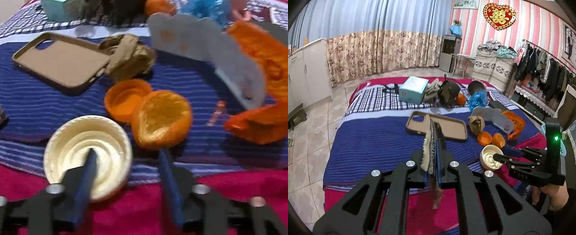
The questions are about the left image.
Distance from the orange cap near 125,99 to the surface at 162,200?
=> 8.9 cm
How much farther than the crumpled brown wrapper near 129,57 is the tan phone case near 60,61 from the camera?
=> 5.7 cm
Between the surface at 170,3 and the orange cap near 125,99, what's closest to the camera?
=> The orange cap near 125,99
Give me the range from the camera to the surface at 126,218.
=> 10.5 cm
How far away from the viewer does the surface at 162,200 sit?
=> 11.1 cm
